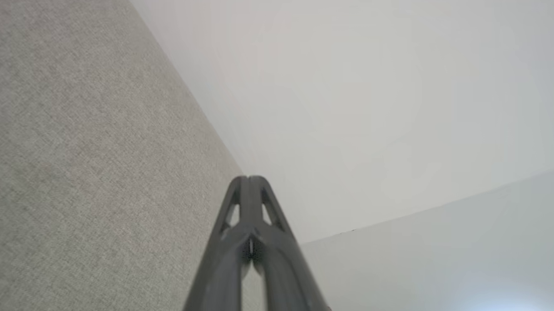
How far is it from pixel <113, 14> over to pixel <321, 227>?
(A) 29 inches (B) 18 inches
Answer: (A)
Depth estimate for pixel <20, 120>, please.
(A) 14 inches (B) 3 inches (C) 7 inches
Answer: (C)
Camera distance of pixel <321, 227>?
(A) 35 inches (B) 65 inches
Answer: (A)
